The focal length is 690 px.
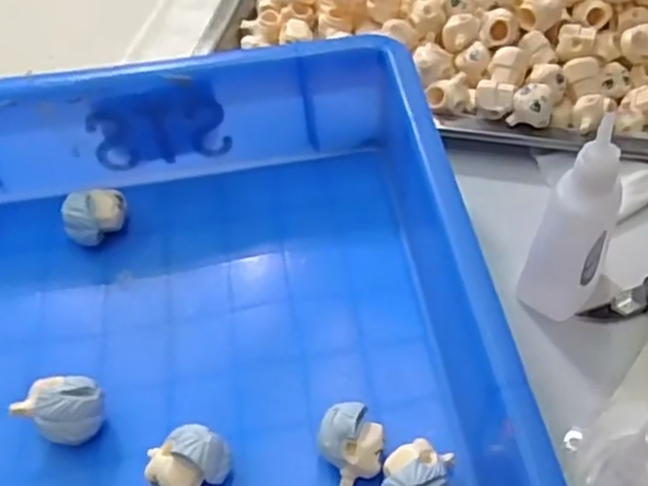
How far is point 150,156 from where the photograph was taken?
348mm

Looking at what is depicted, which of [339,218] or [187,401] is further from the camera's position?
[339,218]

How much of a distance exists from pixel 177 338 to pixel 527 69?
219 mm

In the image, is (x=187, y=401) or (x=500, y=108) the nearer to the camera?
(x=187, y=401)

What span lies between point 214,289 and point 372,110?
0.116 meters

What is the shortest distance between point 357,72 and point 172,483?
0.629 feet

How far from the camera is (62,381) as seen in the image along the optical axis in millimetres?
267

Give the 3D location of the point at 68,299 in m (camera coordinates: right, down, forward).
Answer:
(-0.107, 0.024, 0.310)

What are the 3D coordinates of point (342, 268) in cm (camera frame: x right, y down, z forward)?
(1.0, 1.1, 31.4)

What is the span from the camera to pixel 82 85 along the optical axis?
1.034 feet

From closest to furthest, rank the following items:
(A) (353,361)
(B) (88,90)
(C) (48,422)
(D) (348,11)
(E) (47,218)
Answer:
(C) (48,422) → (A) (353,361) → (B) (88,90) → (E) (47,218) → (D) (348,11)

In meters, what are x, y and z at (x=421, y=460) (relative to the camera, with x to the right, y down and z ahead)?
(0.035, 0.076, 0.239)

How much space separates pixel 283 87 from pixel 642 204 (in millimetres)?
183

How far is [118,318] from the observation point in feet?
0.989

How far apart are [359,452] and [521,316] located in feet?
0.319

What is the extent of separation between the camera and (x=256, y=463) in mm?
264

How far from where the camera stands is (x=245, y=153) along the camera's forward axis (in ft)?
1.161

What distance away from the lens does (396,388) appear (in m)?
0.277

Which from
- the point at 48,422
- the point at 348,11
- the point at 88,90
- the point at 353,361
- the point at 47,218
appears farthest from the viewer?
the point at 348,11

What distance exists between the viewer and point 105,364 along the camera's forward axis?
28.9 cm

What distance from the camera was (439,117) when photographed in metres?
0.350

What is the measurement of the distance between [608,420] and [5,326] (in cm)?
24.7

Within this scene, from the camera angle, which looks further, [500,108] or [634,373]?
[500,108]
